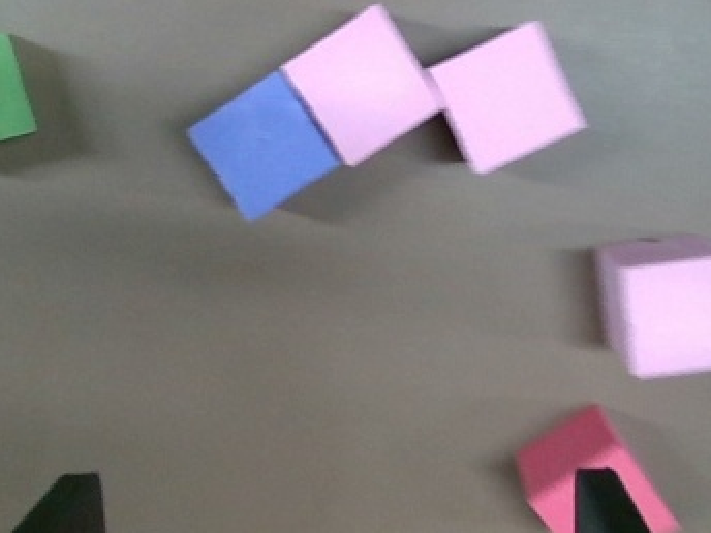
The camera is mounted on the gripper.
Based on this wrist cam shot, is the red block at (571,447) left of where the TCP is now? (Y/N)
N.

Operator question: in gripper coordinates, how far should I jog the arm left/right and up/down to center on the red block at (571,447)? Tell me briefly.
You'd move 4.6 in right and 4.8 in down.

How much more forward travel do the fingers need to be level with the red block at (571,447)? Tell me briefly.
Something like 11.2 in.

